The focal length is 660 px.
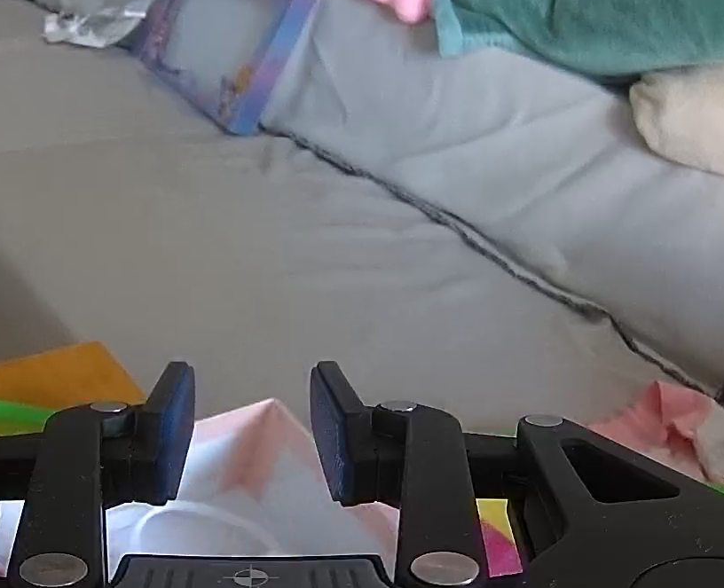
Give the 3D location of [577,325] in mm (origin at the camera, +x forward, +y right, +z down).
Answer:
(800, 269, 43)

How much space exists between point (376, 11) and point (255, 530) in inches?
35.48

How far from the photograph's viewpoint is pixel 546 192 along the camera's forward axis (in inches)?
35.54

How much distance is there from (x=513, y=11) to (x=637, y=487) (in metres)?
0.924

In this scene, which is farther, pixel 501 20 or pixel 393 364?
pixel 501 20

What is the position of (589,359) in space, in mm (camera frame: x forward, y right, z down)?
(734, 263, 79)

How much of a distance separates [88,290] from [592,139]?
0.667m

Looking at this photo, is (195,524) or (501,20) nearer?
(195,524)

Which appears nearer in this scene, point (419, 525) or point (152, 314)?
point (419, 525)

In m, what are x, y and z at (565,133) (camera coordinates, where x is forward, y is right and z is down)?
(0.875, 0.288, -0.213)

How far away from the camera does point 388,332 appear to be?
657 mm

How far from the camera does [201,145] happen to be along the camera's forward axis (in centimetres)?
97.0

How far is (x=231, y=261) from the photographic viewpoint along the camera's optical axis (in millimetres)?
695

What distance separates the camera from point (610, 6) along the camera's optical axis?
0.782m

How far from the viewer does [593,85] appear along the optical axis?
0.853 metres

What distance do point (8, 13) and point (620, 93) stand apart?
51.83 inches

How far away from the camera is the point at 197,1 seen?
1.182 m

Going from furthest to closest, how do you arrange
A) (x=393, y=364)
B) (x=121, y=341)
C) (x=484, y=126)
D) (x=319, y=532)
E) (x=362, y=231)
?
1. (x=484, y=126)
2. (x=362, y=231)
3. (x=393, y=364)
4. (x=121, y=341)
5. (x=319, y=532)

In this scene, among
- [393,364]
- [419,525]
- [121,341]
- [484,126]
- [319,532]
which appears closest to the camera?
[419,525]

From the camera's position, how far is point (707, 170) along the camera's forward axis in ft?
2.545

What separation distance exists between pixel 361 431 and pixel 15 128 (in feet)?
2.987

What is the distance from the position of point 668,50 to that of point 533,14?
20.8 centimetres

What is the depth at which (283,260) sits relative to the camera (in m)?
0.722
